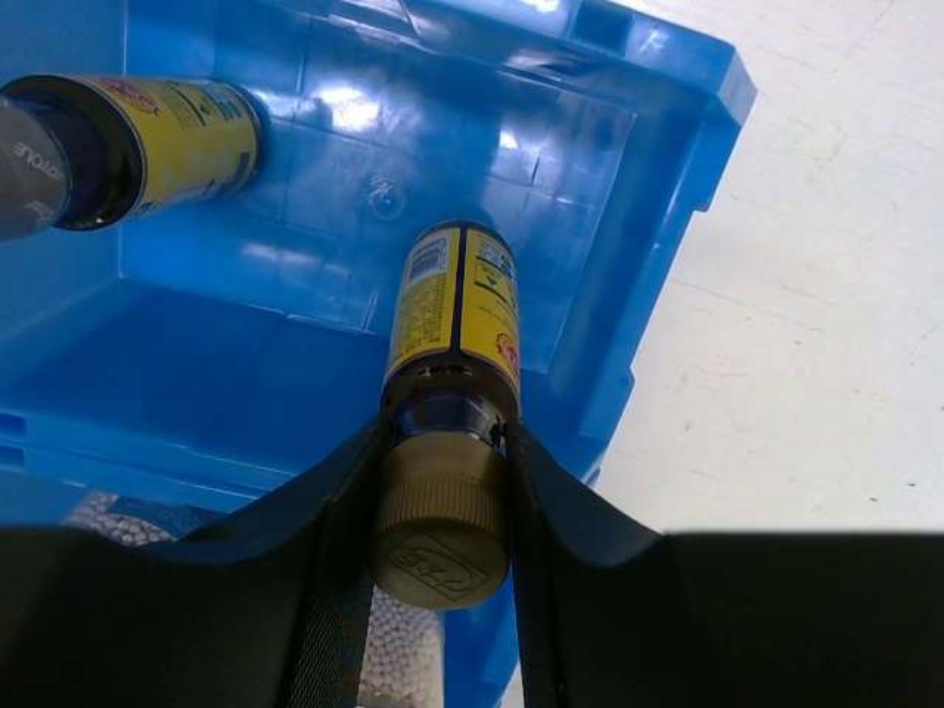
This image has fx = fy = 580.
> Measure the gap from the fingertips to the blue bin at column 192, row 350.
4.9in
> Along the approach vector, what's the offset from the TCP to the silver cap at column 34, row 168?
0.6in
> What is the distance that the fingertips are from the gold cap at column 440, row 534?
1.5in
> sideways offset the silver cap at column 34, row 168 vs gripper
3.1in left
